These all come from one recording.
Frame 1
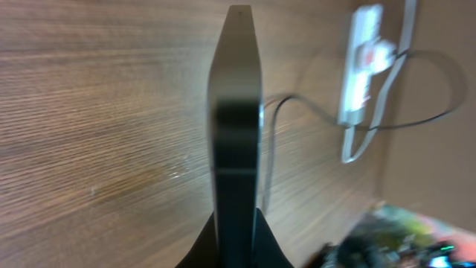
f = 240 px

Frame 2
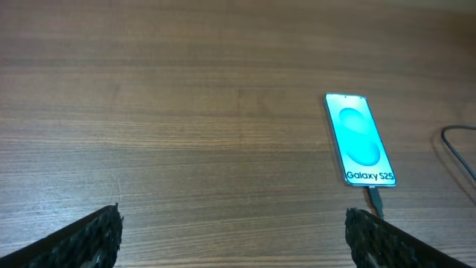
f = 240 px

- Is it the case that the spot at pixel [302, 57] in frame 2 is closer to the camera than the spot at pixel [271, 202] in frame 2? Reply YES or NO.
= NO
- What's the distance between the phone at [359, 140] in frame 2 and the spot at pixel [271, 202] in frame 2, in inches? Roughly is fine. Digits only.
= 6
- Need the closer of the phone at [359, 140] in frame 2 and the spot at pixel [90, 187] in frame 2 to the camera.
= spot at pixel [90, 187] in frame 2
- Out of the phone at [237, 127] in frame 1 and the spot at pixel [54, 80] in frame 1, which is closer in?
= phone at [237, 127] in frame 1
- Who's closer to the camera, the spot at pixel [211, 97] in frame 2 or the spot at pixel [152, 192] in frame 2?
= spot at pixel [152, 192] in frame 2
